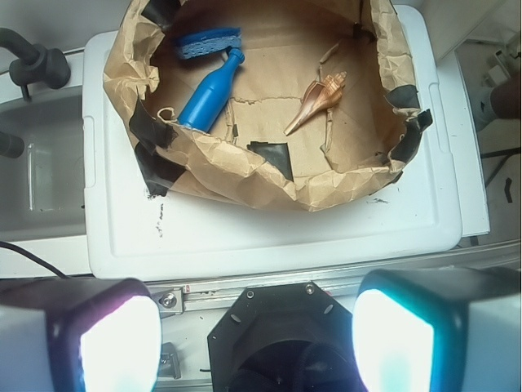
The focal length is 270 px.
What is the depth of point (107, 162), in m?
0.297
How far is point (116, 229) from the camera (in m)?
0.292
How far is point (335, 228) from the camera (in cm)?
28.7
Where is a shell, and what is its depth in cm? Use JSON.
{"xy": [316, 100], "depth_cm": 28.7}
